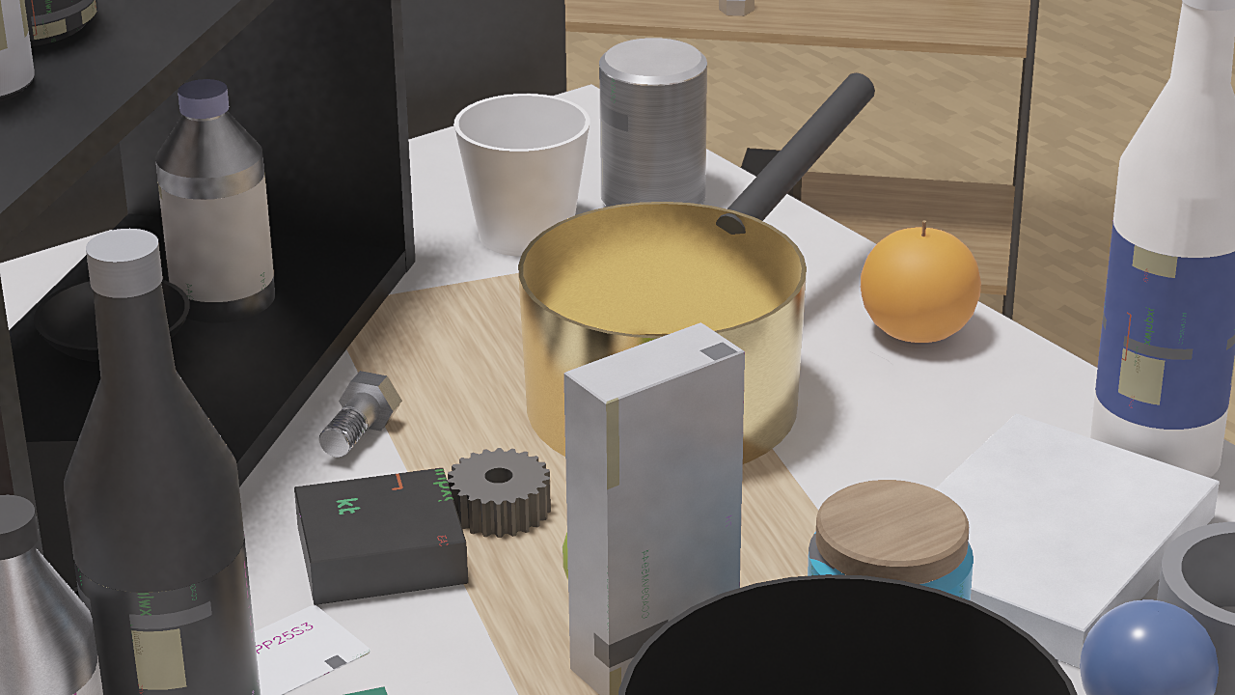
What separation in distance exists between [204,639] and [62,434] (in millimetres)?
379

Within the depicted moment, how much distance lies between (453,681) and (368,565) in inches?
3.54

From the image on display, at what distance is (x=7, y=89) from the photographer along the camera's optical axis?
47.04 inches

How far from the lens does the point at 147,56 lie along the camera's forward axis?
1.247 m

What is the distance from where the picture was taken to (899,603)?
1124 mm

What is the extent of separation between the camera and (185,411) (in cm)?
104.8

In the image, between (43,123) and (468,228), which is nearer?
(43,123)

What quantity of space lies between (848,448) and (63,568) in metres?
0.458

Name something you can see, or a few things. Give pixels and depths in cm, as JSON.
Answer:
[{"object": "box", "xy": [650, 492], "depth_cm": 118.1}]

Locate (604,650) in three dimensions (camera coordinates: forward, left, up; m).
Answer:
(1.214, 0.007, -0.151)

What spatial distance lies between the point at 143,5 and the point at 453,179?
46.7 cm

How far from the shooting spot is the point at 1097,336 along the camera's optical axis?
303.8 centimetres

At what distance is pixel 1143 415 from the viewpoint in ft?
4.509

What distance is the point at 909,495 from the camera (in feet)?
3.941

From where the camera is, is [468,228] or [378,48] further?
[468,228]

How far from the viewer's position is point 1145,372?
4.465 ft

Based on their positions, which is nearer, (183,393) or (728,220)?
(183,393)

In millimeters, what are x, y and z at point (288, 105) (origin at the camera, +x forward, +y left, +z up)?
(1589, 216, 158)
